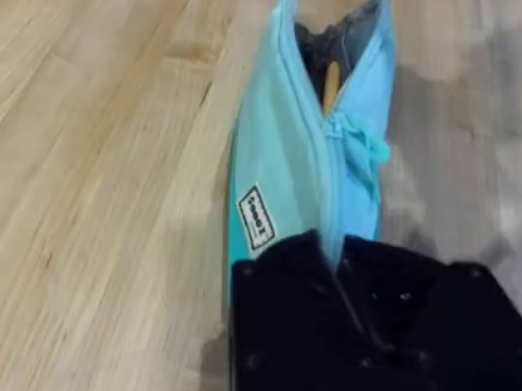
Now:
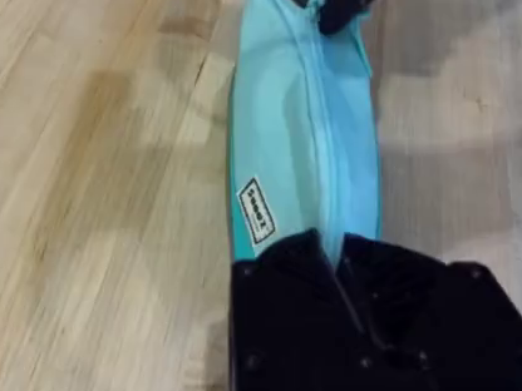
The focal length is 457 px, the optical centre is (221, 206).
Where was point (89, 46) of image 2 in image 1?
[101, 68]
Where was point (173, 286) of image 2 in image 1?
[174, 296]
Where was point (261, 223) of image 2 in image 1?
[260, 230]
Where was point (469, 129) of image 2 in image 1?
[462, 157]
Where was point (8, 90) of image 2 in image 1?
[21, 106]
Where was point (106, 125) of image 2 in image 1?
[113, 142]
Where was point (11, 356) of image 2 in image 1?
[13, 360]
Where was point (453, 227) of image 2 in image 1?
[446, 248]
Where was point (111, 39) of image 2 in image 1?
[121, 62]
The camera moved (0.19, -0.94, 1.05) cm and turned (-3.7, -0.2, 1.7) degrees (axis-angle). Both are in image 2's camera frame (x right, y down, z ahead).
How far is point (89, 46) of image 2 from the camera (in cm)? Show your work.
Match in image 1: (101, 68)
Lens distortion: small
With the camera's turn undone = (101, 68) rotated by (3.7, 0.2, -1.7) degrees = (96, 39)
Parallax in x = 96 - 89 = 7 px, too small to triangulate
Estimated depth ≈ 35.7 cm
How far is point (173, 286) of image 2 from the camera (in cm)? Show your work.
Match in image 1: (174, 296)
Lens distortion: small
With the camera's turn undone = (174, 296) rotated by (3.7, 0.2, -1.7) degrees = (178, 267)
Parallax in y = 267 - 286 = -19 px
Pixels from centre = 267 - 206 = 61 px
Depth = (focal length * move down - pixels from centre * move ahead) / parallax = (457 * (-0.94) - 61 * 1.05) / (-19) = (-429.58 - 64.05) / (-19) = -493.63 / (-19) = 26.0 cm
